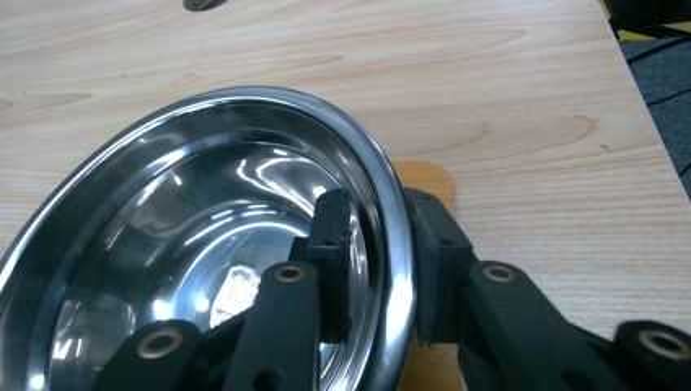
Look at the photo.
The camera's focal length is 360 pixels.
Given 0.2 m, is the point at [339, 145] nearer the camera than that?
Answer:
yes
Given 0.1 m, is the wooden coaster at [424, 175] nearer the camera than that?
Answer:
no
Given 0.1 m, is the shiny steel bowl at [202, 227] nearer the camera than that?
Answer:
no
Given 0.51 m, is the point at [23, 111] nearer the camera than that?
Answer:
yes
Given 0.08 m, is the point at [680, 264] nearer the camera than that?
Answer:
no
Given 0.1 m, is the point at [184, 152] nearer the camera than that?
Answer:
no
